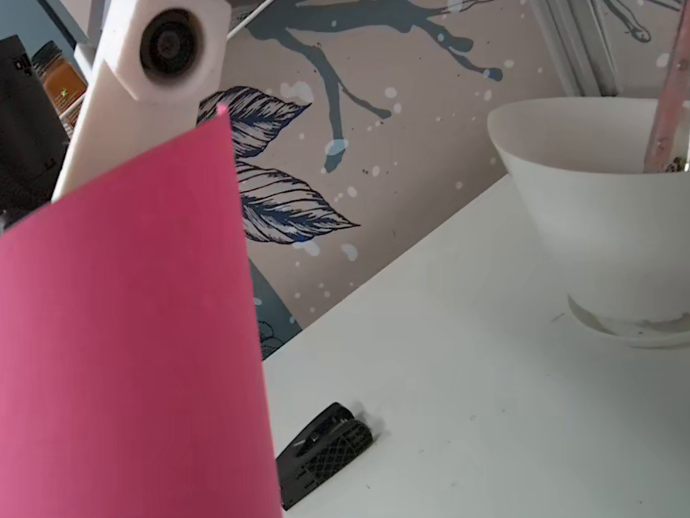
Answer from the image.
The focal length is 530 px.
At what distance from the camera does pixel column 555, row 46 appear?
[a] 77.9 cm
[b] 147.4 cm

a

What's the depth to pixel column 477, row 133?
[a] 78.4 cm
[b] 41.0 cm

a

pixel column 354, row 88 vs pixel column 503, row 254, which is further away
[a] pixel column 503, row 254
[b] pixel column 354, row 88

b

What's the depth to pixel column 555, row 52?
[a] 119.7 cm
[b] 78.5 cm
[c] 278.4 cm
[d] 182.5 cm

b

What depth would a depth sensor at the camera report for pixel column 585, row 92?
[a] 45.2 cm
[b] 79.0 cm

b

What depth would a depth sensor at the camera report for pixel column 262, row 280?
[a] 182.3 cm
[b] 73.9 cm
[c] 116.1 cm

b

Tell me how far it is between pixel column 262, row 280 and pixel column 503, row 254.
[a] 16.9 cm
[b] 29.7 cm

b

